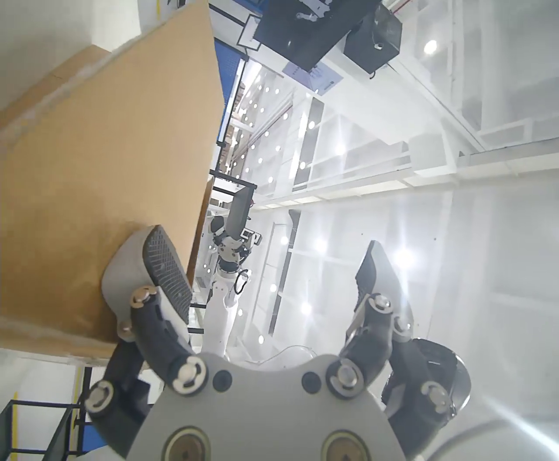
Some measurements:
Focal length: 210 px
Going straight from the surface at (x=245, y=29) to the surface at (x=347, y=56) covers 1.51 m.
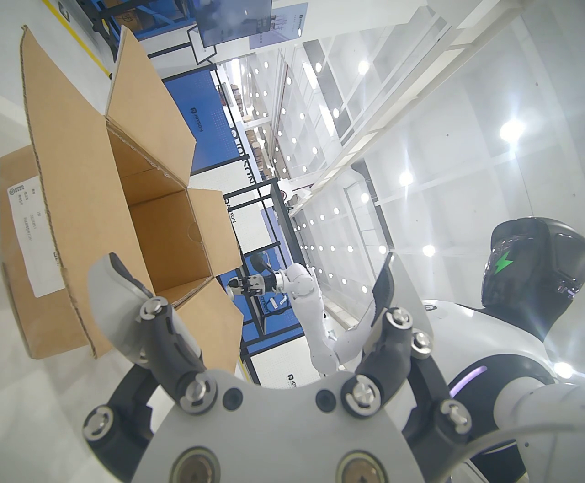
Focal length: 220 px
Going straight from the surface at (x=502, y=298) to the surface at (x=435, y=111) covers 5.34 m.
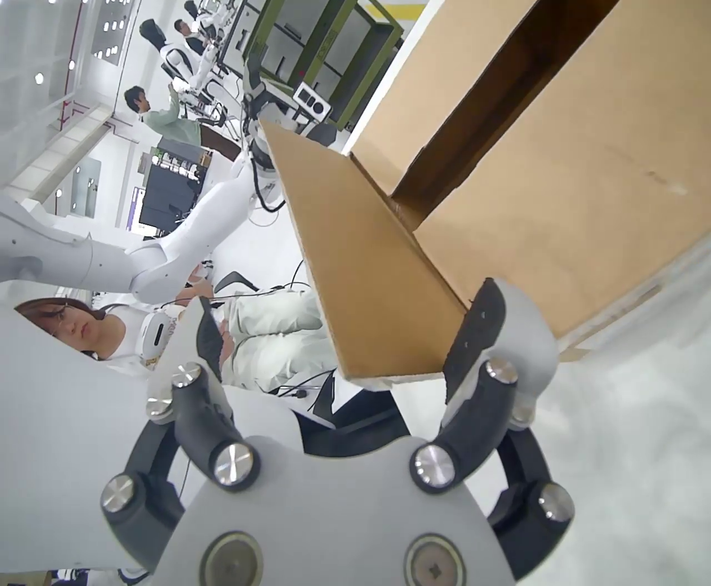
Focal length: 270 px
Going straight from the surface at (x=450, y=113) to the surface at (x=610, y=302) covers 0.19 m.
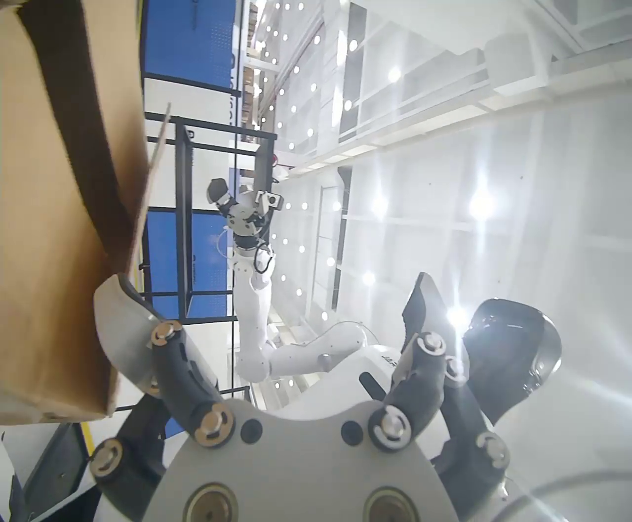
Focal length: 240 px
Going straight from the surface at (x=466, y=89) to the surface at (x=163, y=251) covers 5.24 m.
